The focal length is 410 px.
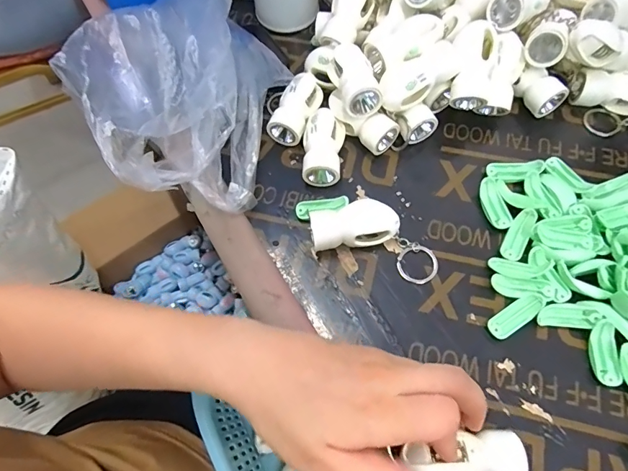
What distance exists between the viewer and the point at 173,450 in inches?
13.30

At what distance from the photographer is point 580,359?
0.278m

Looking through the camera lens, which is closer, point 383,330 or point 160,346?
point 160,346

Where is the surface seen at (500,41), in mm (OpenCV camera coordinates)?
(151, -157, 334)

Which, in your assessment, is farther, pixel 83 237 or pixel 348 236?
pixel 83 237

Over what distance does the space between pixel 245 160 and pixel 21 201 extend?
0.360 m

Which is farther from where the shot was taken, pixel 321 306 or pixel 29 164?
pixel 29 164

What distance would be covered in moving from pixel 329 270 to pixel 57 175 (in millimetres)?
1149

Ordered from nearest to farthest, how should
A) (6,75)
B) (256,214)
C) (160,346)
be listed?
(160,346) < (256,214) < (6,75)

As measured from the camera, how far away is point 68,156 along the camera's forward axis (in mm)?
1169

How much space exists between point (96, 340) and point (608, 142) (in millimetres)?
428

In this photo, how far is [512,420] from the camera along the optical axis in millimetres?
266

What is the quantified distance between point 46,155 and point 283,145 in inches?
42.48

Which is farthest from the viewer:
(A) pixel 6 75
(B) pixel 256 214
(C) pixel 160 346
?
(A) pixel 6 75

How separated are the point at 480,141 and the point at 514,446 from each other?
23.7cm

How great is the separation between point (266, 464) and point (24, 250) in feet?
1.319

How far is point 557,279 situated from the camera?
0.293 m

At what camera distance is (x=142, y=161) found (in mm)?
232

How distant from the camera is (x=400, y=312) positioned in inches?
11.72

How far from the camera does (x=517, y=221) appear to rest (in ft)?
1.026

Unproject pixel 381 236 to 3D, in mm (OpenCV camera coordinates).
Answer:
(50, 1, 305)

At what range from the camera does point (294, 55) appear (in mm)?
403

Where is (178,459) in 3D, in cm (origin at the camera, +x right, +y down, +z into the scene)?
(-11.1, 18.3, 33.0)
